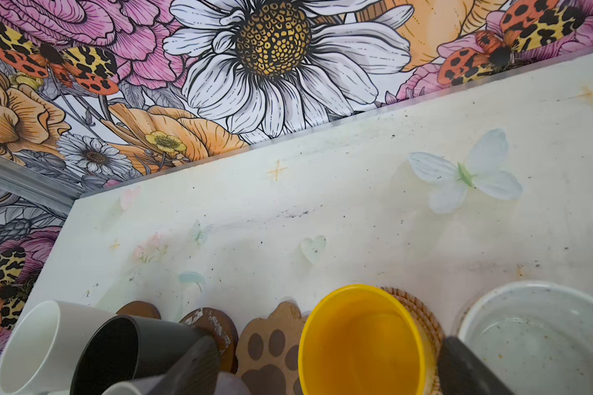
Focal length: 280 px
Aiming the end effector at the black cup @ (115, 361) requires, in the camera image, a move down.
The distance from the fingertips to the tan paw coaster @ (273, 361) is 23.5 cm.
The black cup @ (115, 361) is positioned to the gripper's left.
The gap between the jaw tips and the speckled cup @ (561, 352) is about 21.3 cm.
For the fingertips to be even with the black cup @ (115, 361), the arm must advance 11.9 cm.
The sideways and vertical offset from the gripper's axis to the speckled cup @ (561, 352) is 17.3 cm right and 10.3 cm down.
